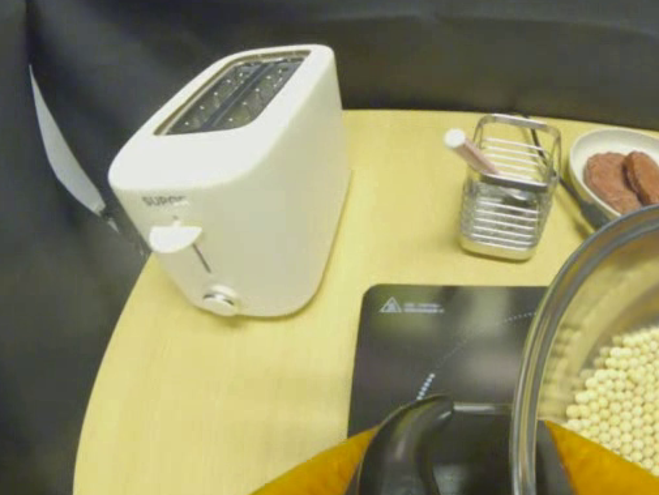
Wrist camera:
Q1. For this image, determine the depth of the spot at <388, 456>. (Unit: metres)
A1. 0.114 metres

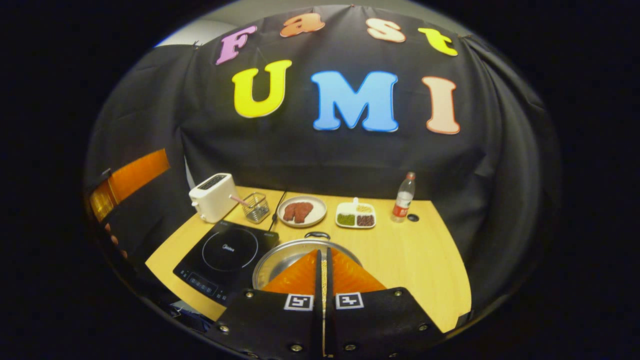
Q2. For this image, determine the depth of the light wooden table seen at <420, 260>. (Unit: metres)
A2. 0.400 metres

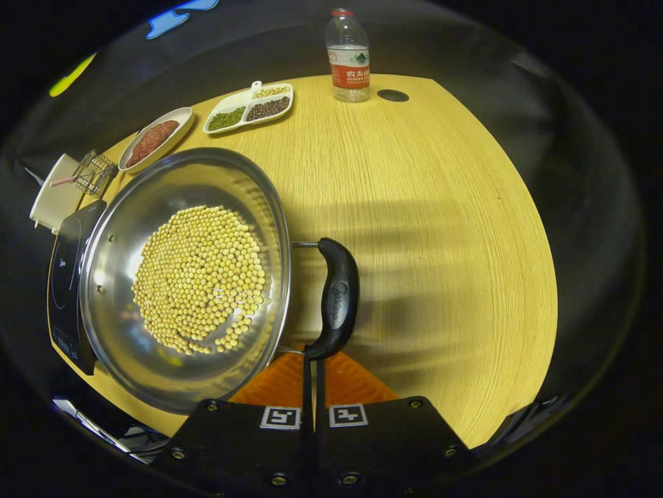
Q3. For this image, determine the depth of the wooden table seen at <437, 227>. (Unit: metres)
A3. 0.205 metres

